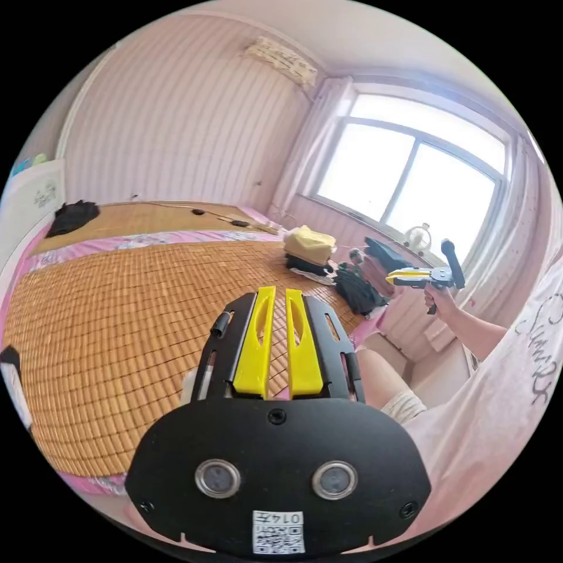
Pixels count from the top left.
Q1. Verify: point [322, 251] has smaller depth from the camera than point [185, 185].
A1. Yep.

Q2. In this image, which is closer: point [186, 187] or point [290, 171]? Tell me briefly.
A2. Point [186, 187] sits closer.

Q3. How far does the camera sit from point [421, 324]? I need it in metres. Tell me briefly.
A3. Maybe 1.38 m.

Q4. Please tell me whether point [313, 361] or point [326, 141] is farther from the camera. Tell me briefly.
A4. My answer is point [326, 141].

